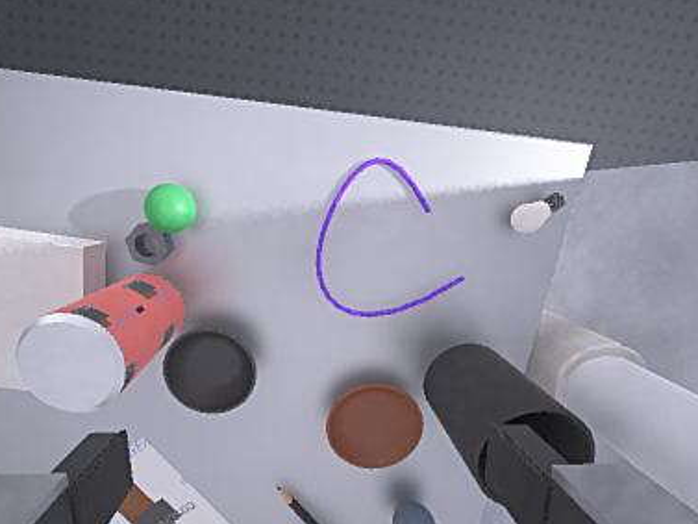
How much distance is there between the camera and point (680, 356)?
39.1 cm

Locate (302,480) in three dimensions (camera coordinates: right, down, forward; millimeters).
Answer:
(-51, 231, 359)

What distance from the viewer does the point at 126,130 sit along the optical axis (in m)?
0.28

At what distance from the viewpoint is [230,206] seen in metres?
0.30

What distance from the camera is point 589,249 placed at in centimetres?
52.3

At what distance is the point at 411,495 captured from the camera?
1.240 feet

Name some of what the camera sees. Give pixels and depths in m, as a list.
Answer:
- mug [497, 397]: 0.268 m
- bowl [210, 371]: 0.321 m
- nut [143, 250]: 0.292 m
- bulb [535, 213]: 0.315 m
- can [99, 343]: 0.188 m
- ball [169, 208]: 0.259 m

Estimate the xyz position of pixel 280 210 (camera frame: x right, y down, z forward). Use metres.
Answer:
(-0.062, -0.044, 0.309)

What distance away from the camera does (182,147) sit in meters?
0.29

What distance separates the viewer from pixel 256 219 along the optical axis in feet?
1.01

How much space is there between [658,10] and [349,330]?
1.12 metres

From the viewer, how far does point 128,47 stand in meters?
0.81

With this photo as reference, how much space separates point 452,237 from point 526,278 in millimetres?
79
